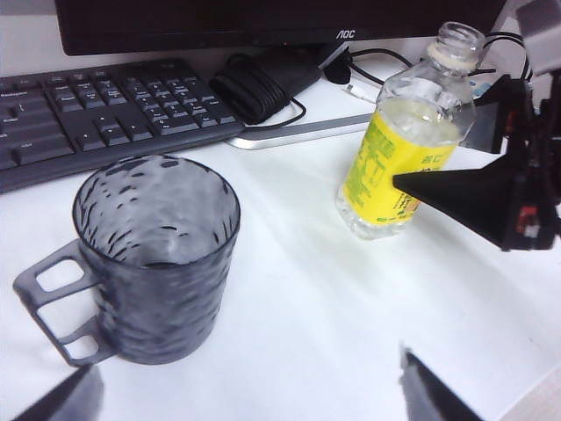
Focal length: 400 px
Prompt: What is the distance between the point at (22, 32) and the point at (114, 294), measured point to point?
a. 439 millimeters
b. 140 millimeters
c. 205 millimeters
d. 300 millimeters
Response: d. 300 millimeters

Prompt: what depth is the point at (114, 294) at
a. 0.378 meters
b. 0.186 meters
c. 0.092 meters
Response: b. 0.186 meters

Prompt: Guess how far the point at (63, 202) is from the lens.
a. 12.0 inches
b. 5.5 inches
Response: a. 12.0 inches

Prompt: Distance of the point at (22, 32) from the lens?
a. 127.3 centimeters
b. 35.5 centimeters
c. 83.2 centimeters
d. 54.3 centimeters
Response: b. 35.5 centimeters

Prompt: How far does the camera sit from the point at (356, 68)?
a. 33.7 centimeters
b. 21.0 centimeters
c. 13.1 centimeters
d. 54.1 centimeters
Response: d. 54.1 centimeters

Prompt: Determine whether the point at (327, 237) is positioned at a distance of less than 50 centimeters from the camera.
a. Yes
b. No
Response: a. Yes

